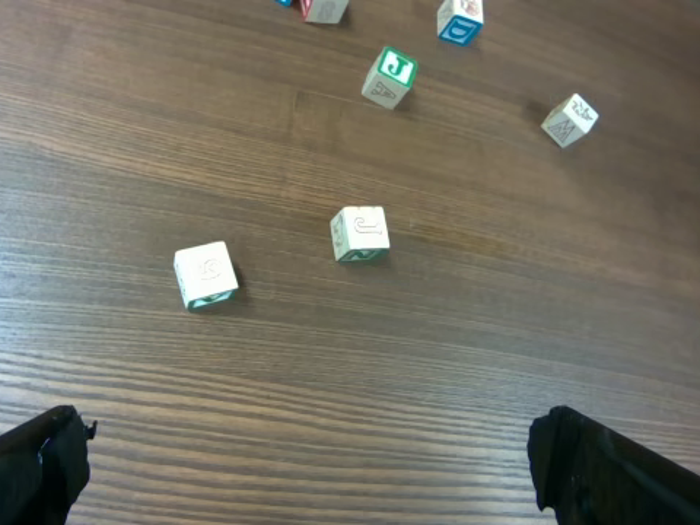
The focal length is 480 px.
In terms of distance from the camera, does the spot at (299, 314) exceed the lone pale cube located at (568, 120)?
No
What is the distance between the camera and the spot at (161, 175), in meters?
0.306
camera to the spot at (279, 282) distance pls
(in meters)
0.316
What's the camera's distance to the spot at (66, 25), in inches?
12.3
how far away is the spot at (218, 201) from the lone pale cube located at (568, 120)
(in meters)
0.318
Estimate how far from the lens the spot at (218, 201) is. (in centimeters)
31.5
